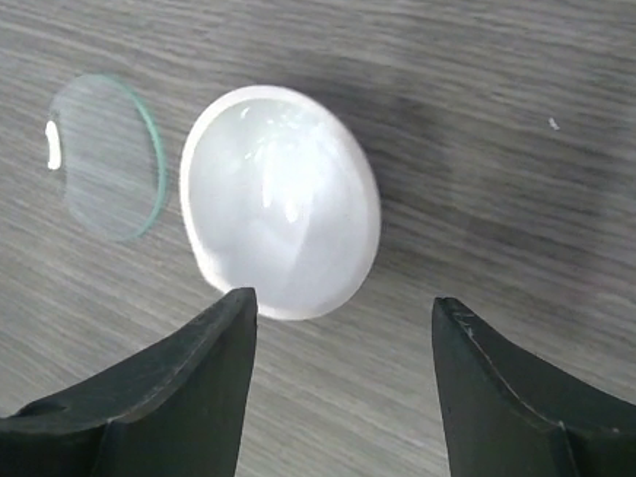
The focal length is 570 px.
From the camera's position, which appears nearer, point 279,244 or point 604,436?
point 604,436

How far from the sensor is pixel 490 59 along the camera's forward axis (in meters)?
0.14

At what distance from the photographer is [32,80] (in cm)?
22.8

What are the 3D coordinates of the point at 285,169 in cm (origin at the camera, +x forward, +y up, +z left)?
(15.9, 1.9, 0.9)

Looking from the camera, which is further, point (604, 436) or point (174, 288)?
point (174, 288)

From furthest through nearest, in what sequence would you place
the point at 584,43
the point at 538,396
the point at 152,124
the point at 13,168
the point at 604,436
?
the point at 13,168, the point at 152,124, the point at 584,43, the point at 538,396, the point at 604,436

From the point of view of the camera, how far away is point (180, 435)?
0.285 ft

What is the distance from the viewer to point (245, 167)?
0.17 meters

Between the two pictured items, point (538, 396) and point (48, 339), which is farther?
point (48, 339)

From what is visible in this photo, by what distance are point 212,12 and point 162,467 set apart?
0.14m

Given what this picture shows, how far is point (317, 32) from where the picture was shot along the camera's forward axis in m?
0.16

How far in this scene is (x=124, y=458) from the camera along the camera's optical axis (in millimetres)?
66

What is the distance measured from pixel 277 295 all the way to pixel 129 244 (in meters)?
0.09

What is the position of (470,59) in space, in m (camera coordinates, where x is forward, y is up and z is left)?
(0.144, 0.046, -0.039)

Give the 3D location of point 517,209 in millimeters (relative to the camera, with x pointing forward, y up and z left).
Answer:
(147, 8, -52)

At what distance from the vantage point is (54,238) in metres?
0.24

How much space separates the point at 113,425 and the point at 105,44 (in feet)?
0.56

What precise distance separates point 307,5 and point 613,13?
0.08 m

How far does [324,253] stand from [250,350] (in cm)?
3.2

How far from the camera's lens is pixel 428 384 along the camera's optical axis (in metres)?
0.17

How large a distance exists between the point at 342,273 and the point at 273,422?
8.3 centimetres

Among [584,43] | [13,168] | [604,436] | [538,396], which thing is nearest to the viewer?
[604,436]

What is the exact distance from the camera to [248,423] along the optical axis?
21.3 cm
